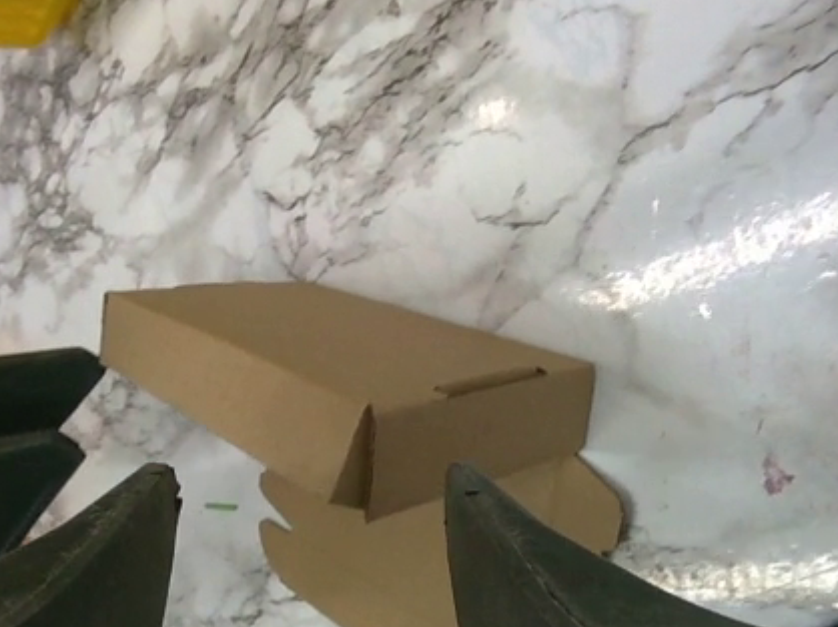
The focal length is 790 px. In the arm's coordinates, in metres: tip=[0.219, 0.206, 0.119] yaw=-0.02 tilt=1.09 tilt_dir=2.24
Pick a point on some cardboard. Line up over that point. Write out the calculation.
Cardboard: at (355, 395)
Where the gripper would land: (615, 420)
Error right in the image ~ -0.012 m
Error up in the image ~ 0.014 m
Image right, in the arm's axes = (cos(yaw), sin(yaw)) = (cos(-0.02), sin(-0.02)) = (1.000, -0.020)
Image up, in the arm's axes = (-sin(yaw), cos(yaw)) = (0.020, 1.000)
Move = error right * image right + error up * image up = -0.012 * (1.000, -0.020) + 0.014 * (0.020, 1.000) = (-0.012, 0.014) m
New position = tip + move = (0.219, 0.206) + (-0.012, 0.014) = (0.207, 0.220) m
Length of the move = sqrt((-0.012)**2 + 0.014**2) = 0.018 m
Lined up before the move (within 0.02 m)? 0.018 < 0.02, so yes
